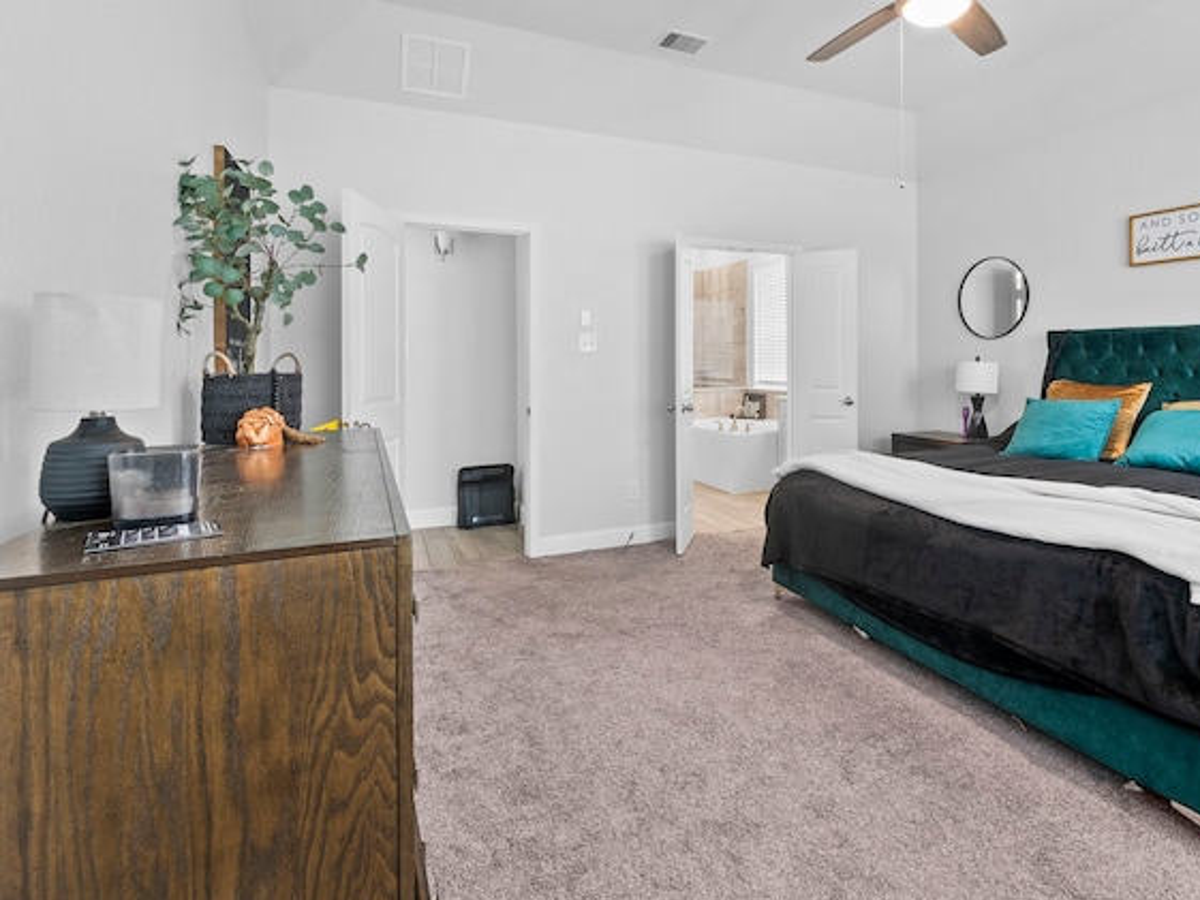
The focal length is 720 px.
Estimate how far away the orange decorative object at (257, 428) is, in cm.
195.1
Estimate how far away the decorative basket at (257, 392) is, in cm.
207.8
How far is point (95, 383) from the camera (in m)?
1.064
